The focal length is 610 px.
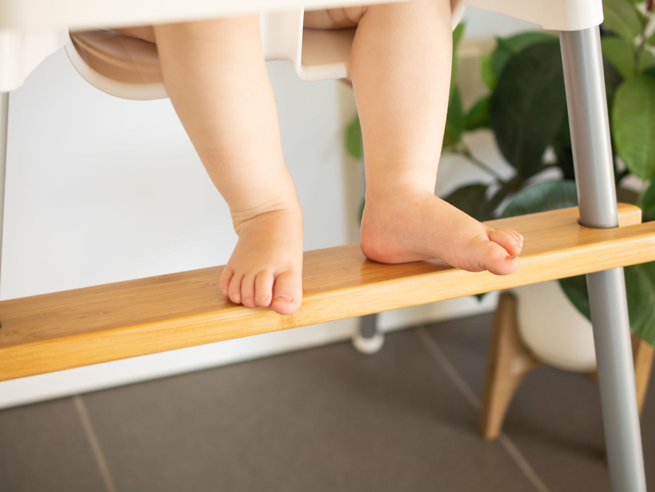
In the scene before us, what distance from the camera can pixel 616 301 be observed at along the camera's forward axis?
0.57 meters

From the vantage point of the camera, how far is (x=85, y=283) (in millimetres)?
1057

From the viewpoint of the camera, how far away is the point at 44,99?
0.93 m

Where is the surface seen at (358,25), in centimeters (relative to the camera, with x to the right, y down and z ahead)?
(3, -21, 59)

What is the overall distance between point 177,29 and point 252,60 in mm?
64

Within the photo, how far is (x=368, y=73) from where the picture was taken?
57 cm

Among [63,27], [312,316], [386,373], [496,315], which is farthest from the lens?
[386,373]

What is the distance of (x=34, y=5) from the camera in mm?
351

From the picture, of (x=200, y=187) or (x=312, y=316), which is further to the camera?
(x=200, y=187)

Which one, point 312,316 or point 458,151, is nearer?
point 312,316

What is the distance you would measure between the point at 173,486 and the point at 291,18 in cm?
73

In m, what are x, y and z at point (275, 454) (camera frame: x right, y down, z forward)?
(-0.09, 0.34, 1.01)

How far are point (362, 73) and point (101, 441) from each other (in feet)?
2.58

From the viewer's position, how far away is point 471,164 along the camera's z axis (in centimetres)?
123

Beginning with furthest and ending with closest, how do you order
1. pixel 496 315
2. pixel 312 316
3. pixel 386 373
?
pixel 386 373, pixel 496 315, pixel 312 316

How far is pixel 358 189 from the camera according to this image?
1.17 m

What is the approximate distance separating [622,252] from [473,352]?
0.74 m

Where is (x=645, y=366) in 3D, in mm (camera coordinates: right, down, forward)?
(496, 188, 941)

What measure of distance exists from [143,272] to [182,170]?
0.65 feet

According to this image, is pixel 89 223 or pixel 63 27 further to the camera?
pixel 89 223

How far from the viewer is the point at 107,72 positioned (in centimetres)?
57

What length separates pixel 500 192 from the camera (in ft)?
3.24

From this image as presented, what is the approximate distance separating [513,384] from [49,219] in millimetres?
817
